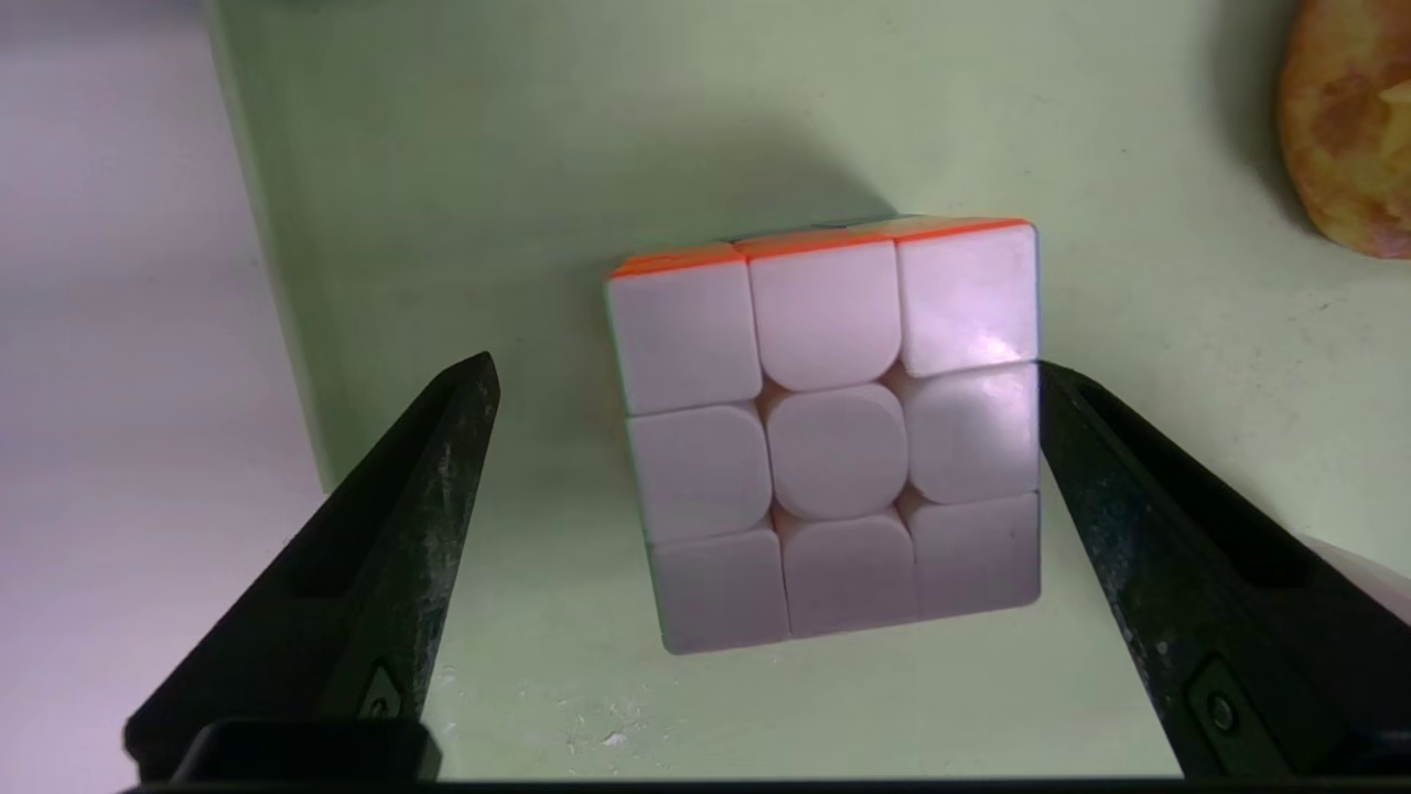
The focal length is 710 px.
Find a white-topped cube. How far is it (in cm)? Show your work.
Location: (827, 442)
Endpoints: (770, 463), (907, 443)
Size in pixels = sqrt((907 - 770)**2 + (463 - 443)**2) = 138 px
Real size ~ 1.9 cm
Depth = focal length * real size / size in pixels = 710 * 1.9 / 138 = 9.8 cm
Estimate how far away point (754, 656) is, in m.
0.17
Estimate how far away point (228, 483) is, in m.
0.15
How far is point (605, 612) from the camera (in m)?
0.16
